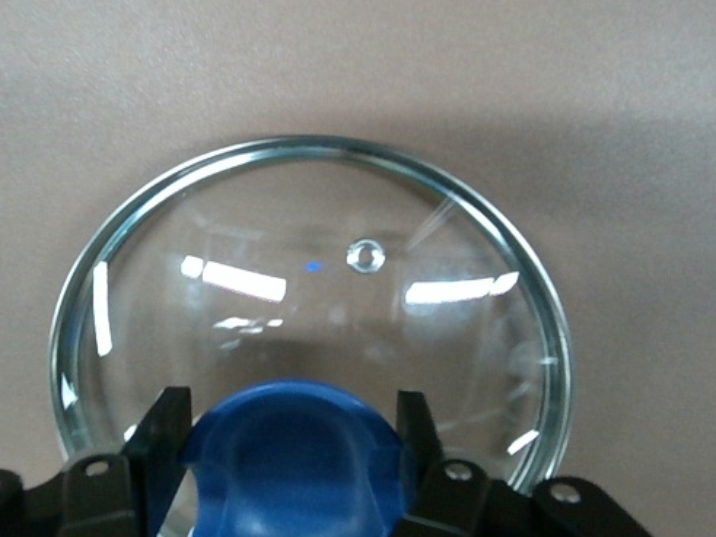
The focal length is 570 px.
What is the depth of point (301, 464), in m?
0.146
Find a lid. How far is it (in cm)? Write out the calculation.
Position in the image: (334, 261)
Opposite edges: (64, 285), (565, 325)
Apparent size = sqrt((565 - 64)^2 + (325 - 285)^2) = 503 px
True size ≈ 16.7 cm
Depth = focal length * true size / apparent size = 570 * 16.7 / 503 = 18.9 cm
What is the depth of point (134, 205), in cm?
18.7
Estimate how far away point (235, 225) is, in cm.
18.5
